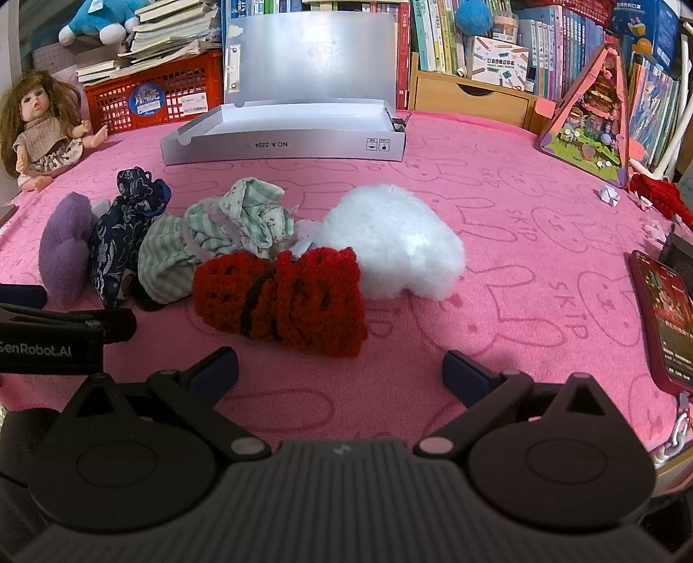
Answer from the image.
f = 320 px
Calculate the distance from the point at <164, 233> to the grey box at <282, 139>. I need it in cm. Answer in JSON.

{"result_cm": 21.5}

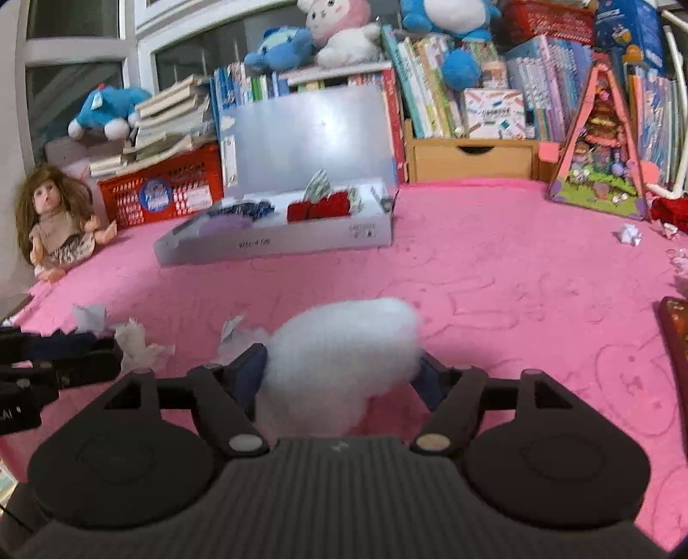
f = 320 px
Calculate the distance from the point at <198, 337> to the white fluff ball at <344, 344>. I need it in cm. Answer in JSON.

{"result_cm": 15.9}

